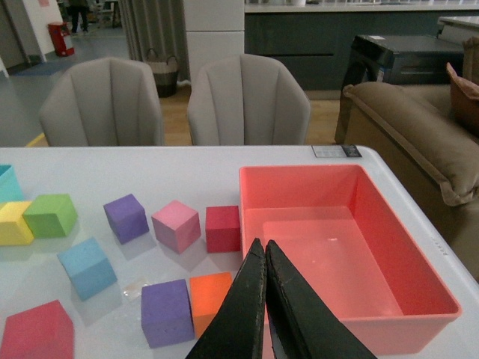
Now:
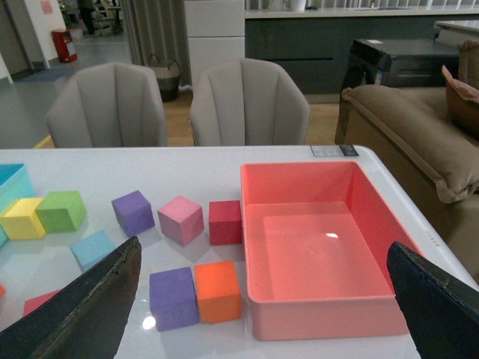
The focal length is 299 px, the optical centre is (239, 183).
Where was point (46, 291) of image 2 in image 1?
[32, 302]
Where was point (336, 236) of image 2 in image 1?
[339, 244]
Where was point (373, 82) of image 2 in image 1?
[375, 79]
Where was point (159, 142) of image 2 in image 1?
[156, 140]
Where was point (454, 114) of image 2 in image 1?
[459, 113]
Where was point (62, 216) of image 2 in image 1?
[51, 221]
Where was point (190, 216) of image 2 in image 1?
[186, 222]
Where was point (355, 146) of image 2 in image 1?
[357, 147]
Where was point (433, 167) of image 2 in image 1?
[438, 169]
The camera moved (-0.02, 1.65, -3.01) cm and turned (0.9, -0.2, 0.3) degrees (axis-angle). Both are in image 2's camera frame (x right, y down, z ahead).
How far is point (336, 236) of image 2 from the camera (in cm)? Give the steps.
Match in image 1: (339, 244)
Lens distortion: small
Without the rotation = (339, 244) rotated by (-0.9, 0.2, -0.3) degrees = (341, 248)
Disparity in y = 248 − 236 = 12 px
Pixels from centre = 248 − 183 = 65 px
Depth = (focal length × move down − pixels from centre × move ahead) ÷ disparity = (299 × 1.65 − 65 × (-3.01)) ÷ 12 = (493.35 − (-195.65)) ÷ 12 = 689 ÷ 12 = 57.4 cm
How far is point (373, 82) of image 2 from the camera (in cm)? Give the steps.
Match in image 1: (375, 79)
Lens distortion: small
Without the rotation = (375, 79) rotated by (-0.9, 0.2, -0.3) degrees = (375, 83)
Disparity in x = 375 − 373 = 2 px, too small to triangulate
Depth ≈ 184.7 cm
